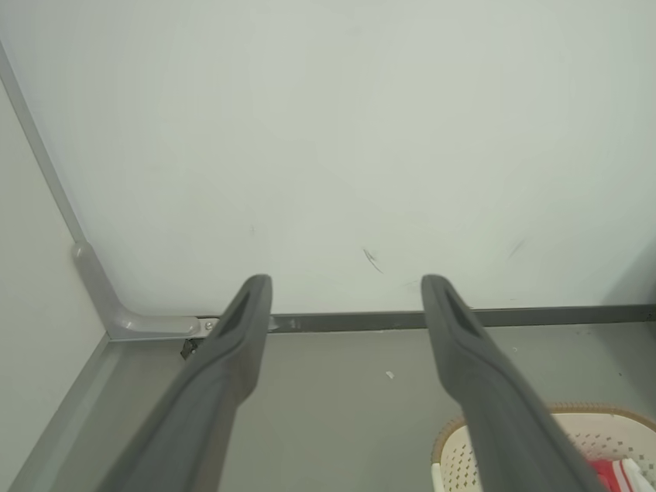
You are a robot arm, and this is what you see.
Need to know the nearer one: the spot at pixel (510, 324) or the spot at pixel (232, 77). The spot at pixel (232, 77), I think.
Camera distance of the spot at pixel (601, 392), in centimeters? Roughly 59.6 centimeters.
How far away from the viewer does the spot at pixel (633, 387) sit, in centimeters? Depth: 59.7 centimeters.
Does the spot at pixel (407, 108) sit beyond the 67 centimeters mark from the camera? no
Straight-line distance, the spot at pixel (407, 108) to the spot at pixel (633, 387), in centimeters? The distance is about 59.8 centimeters.
